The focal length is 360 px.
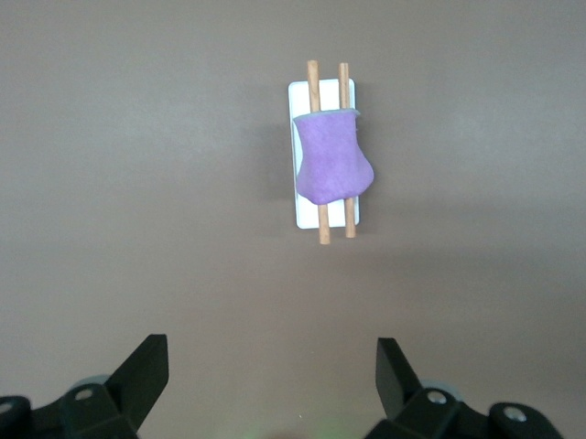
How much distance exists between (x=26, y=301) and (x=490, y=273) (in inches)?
33.16

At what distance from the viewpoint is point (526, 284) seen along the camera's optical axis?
2.050 feet

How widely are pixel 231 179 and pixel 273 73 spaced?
187mm

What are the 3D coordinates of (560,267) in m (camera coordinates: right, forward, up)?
(0.466, 0.618, -0.078)

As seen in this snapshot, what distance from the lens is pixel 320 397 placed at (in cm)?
66.9

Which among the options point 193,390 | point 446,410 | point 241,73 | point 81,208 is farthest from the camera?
point 193,390

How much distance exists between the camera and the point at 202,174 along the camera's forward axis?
604 mm

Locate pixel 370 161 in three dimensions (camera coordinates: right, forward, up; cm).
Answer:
(12.5, 59.6, 10.4)

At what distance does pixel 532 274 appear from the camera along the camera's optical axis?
0.62 m

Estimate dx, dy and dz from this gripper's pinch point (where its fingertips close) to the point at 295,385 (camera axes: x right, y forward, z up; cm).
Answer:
(0.9, 50.2, -24.3)

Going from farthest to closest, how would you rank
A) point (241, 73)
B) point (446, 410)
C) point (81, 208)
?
point (81, 208)
point (241, 73)
point (446, 410)

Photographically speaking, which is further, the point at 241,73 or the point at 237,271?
the point at 237,271

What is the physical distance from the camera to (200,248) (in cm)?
62.6

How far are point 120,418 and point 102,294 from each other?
25.14 inches

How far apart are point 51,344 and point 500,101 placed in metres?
0.90

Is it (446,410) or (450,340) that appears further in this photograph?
(450,340)

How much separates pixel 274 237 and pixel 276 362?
0.782ft

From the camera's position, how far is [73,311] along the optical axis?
64.9cm

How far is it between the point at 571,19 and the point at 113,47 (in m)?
0.73

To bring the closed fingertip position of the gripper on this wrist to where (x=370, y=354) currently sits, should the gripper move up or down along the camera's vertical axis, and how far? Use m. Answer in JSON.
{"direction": "down", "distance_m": 0.179}

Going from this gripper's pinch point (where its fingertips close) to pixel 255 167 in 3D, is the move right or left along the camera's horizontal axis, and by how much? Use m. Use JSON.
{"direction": "left", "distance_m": 0.059}

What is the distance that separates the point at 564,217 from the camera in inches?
23.77

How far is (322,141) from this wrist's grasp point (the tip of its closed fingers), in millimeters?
348

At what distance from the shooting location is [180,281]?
0.64 m

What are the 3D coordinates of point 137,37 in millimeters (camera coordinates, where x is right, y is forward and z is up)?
(-256, 568, 300)

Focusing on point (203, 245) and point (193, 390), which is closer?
point (203, 245)

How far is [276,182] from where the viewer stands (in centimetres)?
60.4
